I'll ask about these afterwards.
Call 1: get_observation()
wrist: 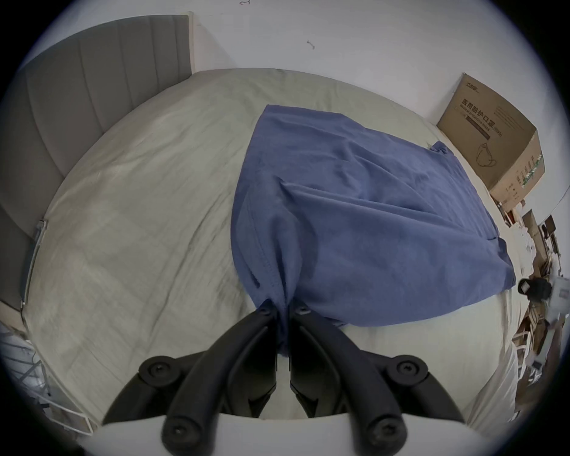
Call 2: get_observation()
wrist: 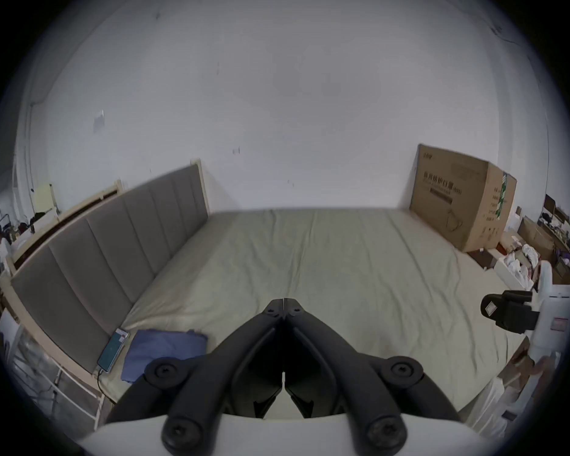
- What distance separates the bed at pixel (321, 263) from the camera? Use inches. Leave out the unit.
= 24.8
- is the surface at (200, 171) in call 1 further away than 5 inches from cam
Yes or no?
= Yes.
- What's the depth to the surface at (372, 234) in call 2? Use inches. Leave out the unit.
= 31.4
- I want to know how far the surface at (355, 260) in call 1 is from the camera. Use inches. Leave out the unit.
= 5.6
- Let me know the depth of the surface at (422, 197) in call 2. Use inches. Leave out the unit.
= 37.7
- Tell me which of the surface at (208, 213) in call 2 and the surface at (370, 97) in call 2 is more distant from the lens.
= surface at (208, 213) in call 2
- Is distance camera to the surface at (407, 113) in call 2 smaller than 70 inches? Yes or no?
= Yes.
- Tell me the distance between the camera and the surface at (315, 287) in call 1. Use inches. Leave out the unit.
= 5.0
